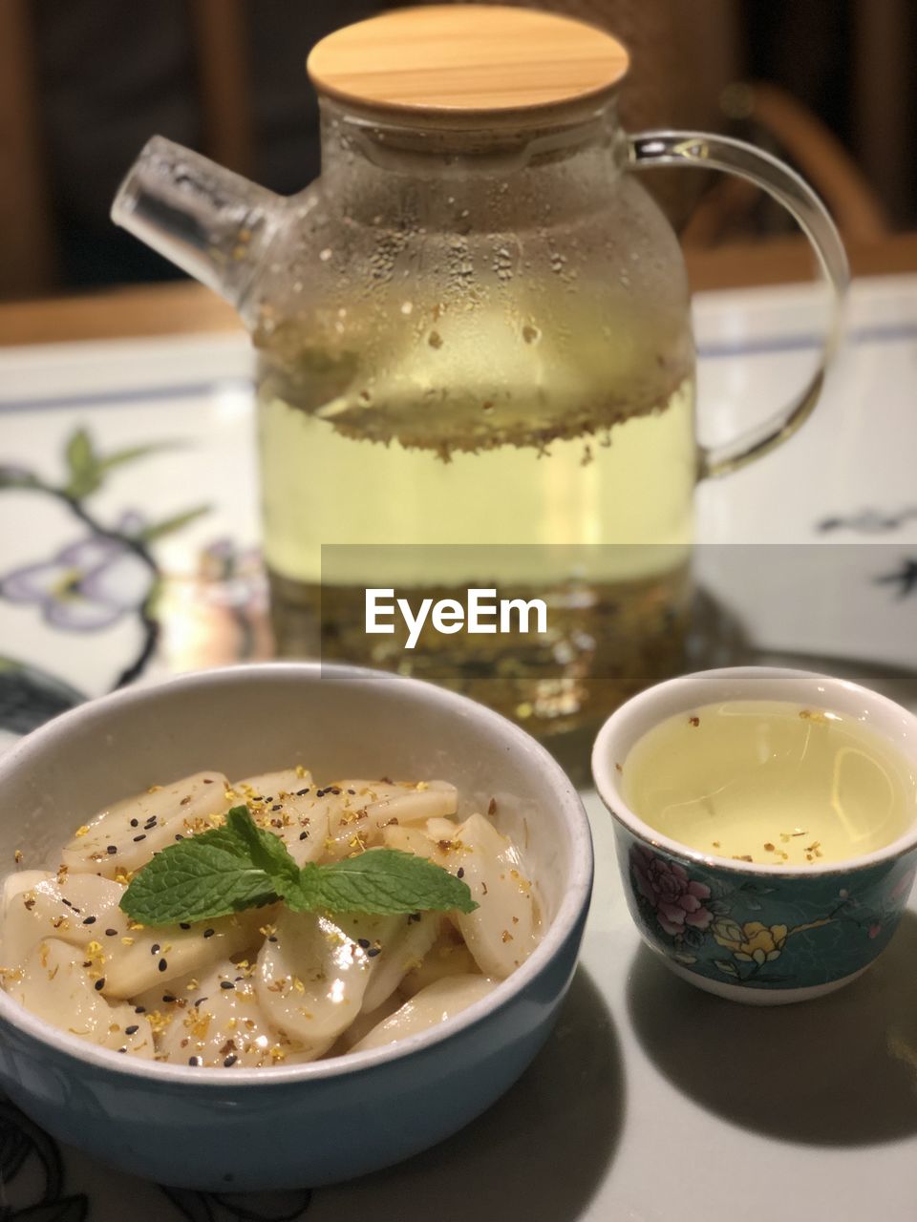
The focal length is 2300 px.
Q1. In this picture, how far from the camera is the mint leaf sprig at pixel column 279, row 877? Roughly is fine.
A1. about 20 inches

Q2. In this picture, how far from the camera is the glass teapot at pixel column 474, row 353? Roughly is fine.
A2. about 22 inches

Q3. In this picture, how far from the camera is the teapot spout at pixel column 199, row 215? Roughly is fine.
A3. about 24 inches

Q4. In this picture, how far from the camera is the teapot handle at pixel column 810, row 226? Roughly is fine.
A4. about 23 inches

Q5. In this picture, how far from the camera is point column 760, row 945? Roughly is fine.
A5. about 20 inches

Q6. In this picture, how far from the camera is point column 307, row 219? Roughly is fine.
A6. about 23 inches

